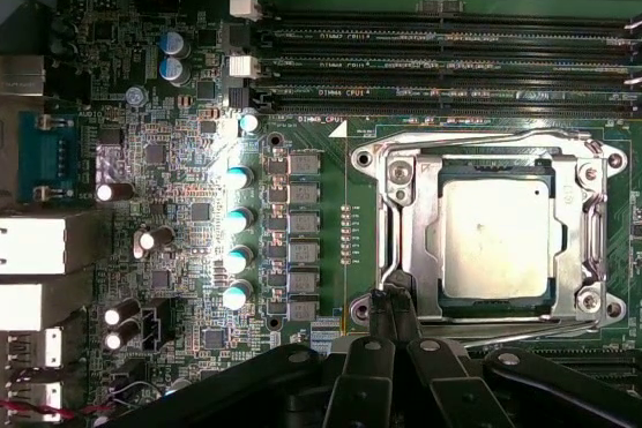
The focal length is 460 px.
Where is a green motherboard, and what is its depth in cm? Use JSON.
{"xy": [173, 220], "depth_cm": 16.7}
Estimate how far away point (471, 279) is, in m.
0.16
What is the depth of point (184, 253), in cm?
16.8
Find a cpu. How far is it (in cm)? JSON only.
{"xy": [494, 237], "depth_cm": 16.4}
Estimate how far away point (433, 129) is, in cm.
17.1
